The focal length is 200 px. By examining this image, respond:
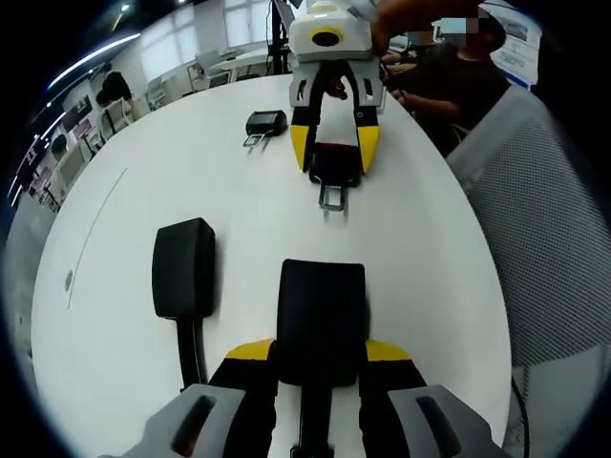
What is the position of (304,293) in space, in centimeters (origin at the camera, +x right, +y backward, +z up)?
(-0.5, -10.3, -2.7)

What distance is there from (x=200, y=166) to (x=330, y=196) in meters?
0.174

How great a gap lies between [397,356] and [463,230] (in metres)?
0.153

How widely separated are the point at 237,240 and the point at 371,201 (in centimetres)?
12.4

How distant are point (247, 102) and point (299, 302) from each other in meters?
0.410

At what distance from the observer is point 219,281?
142 mm

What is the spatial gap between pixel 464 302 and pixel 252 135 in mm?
302

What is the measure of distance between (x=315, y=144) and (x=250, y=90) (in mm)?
373

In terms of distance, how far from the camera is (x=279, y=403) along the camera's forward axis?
99 millimetres

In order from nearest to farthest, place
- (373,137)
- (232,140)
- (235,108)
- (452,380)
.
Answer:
1. (452,380)
2. (373,137)
3. (232,140)
4. (235,108)

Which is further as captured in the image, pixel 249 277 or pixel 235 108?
pixel 235 108

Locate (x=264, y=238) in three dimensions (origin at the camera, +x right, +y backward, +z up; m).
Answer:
(-0.040, -0.160, 0.004)

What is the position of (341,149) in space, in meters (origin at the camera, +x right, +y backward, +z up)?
(0.027, -0.183, 0.092)

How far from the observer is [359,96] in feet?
0.517

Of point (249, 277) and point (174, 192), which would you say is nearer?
point (249, 277)

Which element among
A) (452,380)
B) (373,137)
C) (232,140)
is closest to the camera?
(452,380)

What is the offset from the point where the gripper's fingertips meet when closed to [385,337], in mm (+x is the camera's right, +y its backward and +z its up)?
(44, -4, -6)

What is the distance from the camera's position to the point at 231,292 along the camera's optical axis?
0.137m

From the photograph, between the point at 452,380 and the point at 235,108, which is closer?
the point at 452,380

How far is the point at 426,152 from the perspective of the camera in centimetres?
22.6

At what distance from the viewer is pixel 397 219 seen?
0.167 meters

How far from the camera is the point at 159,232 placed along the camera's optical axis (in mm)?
129

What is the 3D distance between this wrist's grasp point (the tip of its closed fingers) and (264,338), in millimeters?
37

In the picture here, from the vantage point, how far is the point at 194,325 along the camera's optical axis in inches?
4.67

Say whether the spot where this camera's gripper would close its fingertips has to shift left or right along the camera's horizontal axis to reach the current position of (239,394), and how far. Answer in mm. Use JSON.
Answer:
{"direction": "left", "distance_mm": 30}

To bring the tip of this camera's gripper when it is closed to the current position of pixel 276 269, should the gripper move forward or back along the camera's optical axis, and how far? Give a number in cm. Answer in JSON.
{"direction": "forward", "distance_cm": 3.1}

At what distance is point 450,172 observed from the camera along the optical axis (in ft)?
0.676
